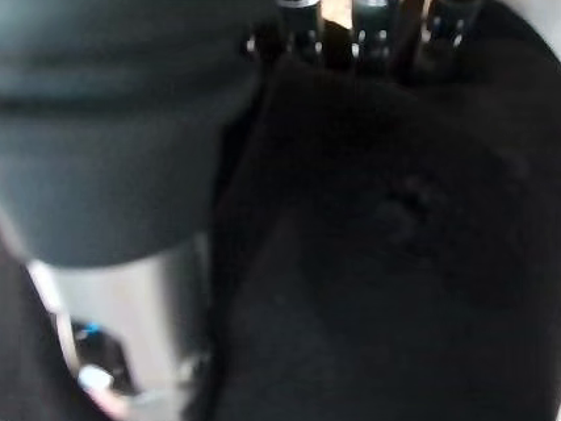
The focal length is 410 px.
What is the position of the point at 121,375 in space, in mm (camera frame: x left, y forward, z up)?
(30, 82, -31)

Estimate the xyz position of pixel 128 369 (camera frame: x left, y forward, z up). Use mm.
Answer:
(29, 81, -30)

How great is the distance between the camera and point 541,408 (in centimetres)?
8.6

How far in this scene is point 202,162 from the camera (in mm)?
66

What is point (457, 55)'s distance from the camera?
0.11 meters

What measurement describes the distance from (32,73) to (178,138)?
18 mm

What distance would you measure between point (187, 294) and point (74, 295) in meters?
0.02

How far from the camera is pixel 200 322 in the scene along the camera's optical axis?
0.08 meters

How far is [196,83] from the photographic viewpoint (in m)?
0.06

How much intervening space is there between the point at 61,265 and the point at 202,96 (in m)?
0.04

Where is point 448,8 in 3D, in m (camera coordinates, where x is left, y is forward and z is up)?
(-0.039, 0.094, 0.047)

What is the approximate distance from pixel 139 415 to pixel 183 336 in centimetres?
2.1

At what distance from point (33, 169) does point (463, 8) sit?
0.09 meters

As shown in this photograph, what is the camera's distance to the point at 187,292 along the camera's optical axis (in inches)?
3.04

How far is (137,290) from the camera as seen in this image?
0.07m

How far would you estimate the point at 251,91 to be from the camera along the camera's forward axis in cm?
6.6

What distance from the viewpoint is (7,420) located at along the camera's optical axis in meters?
0.10
